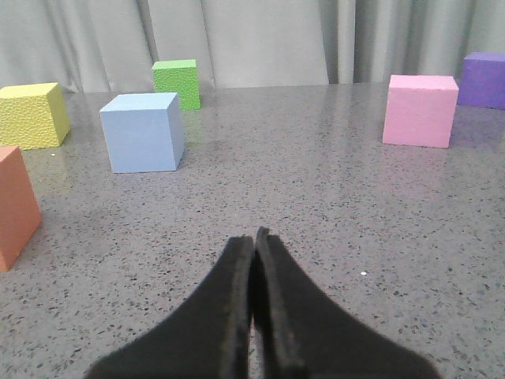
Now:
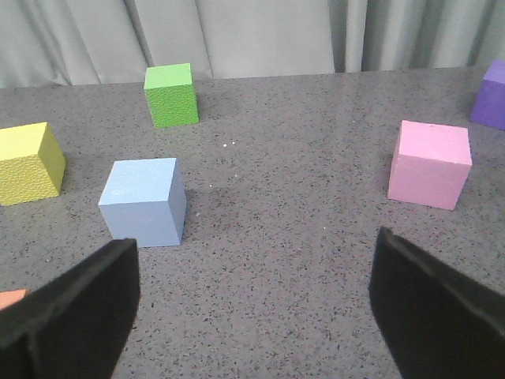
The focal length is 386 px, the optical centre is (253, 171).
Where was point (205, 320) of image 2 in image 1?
[197, 211]
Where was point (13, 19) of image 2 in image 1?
[39, 28]
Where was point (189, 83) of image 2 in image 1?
[194, 66]
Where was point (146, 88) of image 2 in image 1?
[153, 70]
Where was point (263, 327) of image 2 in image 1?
[258, 214]
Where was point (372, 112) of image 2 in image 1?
[365, 101]
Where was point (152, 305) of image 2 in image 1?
[143, 204]
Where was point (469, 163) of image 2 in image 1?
[456, 89]
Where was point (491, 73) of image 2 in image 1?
[471, 56]
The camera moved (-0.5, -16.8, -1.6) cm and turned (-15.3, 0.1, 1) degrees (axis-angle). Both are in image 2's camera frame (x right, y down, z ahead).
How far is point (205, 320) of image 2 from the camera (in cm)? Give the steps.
Match in image 1: (197, 211)
Lens distortion: small
Corrected for the turn = (197, 211) rotated by (15.3, -0.1, -1) degrees = (196, 108)
Shift in y = 108 - 320 = -212 px
Pixels from centre = 108 - 171 = -63 px
Depth = (focal length × move down - pixels from centre × move ahead) / shift = (386 × (-16.8) - (-63) × (-1.6)) / (-212) = (-6484.8 - 100.8) / (-212) = -6585.6 / (-212) = 31.1 cm
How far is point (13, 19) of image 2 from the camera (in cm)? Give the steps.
Match in image 1: (39, 28)
Lens distortion: small
Corrected for the turn = (39, 28) rotated by (15.3, -0.1, -1) degrees = (2, -101)
Shift in y = -101 - 19 = -120 px
Pixels from centre = -101 - 171 = -272 px
Depth = (focal length × move down - pixels from centre × move ahead) / shift = (386 × (-16.8) - (-272) × (-1.6)) / (-120) = (-6484.8 - 435.2) / (-120) = -6920 / (-120) = 57.7 cm
